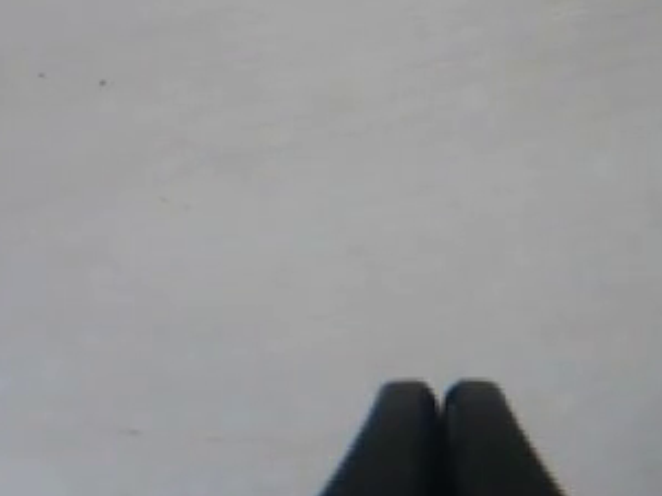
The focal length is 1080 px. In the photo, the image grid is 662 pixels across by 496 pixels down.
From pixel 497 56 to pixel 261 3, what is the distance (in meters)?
0.063

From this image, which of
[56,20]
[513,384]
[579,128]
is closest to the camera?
[513,384]

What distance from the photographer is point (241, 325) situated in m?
0.242

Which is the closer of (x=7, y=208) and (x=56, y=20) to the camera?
(x=7, y=208)

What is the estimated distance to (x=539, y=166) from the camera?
24.7 centimetres

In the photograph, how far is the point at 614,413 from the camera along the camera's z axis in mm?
221

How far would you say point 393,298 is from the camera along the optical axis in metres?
0.239

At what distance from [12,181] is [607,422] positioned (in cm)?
14.9

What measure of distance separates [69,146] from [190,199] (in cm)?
3.5

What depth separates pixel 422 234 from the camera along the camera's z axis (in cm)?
24.4

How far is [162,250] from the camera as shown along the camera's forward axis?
0.253m

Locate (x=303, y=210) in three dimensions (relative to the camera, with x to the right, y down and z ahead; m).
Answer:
(-0.006, -0.009, 0.251)

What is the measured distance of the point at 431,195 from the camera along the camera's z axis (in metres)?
0.248

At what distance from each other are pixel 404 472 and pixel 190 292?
0.516ft

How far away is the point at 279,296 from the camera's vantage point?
24.4cm

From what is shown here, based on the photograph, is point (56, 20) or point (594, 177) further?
point (56, 20)

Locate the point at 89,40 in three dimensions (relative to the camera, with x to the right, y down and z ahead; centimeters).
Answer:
(-6.1, -5.3, 28.1)

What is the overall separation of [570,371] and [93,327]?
10.5 centimetres

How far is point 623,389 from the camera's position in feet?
0.732

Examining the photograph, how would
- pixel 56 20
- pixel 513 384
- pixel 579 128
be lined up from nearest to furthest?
pixel 513 384 → pixel 579 128 → pixel 56 20

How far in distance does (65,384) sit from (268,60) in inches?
3.55

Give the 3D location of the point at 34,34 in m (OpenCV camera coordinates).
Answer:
(-0.075, -0.055, 0.284)
